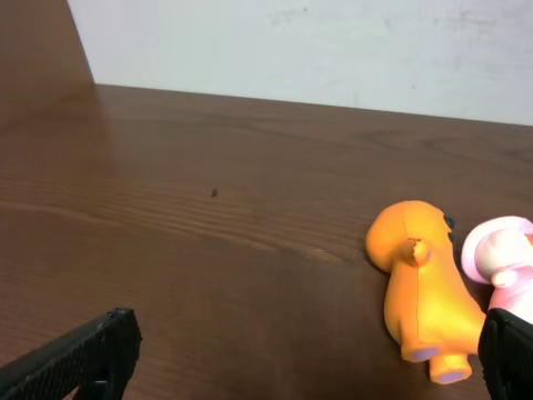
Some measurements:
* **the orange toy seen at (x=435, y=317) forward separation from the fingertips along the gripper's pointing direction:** 4 in
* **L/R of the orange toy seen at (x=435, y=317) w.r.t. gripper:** right
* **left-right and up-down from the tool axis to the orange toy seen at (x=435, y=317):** right: 3 in and down: 4 in
